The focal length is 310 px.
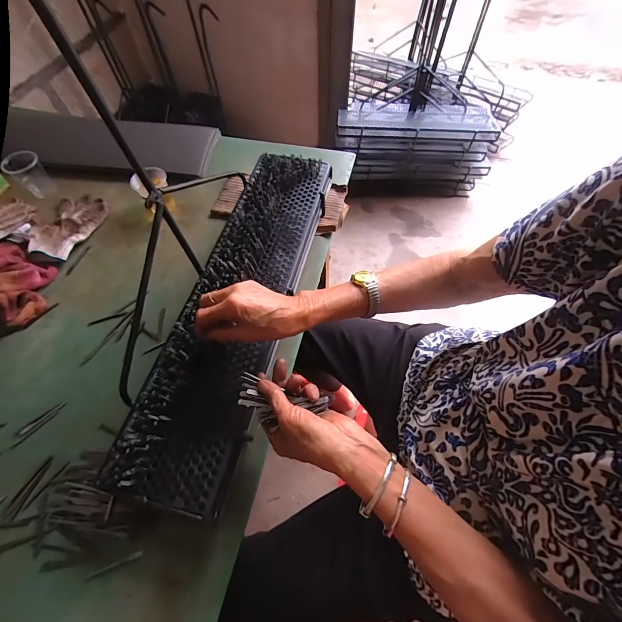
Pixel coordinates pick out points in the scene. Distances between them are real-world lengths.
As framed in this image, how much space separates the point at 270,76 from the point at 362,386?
1425 millimetres

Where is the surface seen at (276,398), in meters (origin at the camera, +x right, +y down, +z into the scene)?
(-0.038, 0.095, 0.342)

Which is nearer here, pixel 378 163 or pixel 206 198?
pixel 206 198

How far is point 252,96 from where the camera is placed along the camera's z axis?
1370 millimetres

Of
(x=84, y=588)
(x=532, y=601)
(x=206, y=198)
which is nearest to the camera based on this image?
(x=532, y=601)

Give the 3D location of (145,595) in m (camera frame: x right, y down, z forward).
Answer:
(-0.188, 0.323, 0.356)

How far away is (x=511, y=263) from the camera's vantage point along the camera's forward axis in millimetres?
303

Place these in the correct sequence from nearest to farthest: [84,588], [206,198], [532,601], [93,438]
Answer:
[532,601]
[84,588]
[93,438]
[206,198]

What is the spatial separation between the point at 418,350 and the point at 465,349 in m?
0.092

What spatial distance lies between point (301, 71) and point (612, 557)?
5.747 feet

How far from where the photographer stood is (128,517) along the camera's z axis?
392mm

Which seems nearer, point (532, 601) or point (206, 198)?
point (532, 601)

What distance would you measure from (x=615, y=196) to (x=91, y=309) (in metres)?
0.681

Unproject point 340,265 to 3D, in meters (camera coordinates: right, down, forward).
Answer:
(0.127, -0.191, 1.333)

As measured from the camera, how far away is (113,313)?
54.4cm

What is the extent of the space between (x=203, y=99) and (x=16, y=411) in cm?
137.9

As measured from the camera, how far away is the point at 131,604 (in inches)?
13.80

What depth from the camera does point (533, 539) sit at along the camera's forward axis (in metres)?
0.243

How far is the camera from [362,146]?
132.1cm

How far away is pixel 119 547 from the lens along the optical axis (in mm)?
377

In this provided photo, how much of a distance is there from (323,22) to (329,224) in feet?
3.297

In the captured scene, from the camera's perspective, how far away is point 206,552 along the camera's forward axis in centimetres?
38.2

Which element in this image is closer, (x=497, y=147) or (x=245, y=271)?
(x=245, y=271)
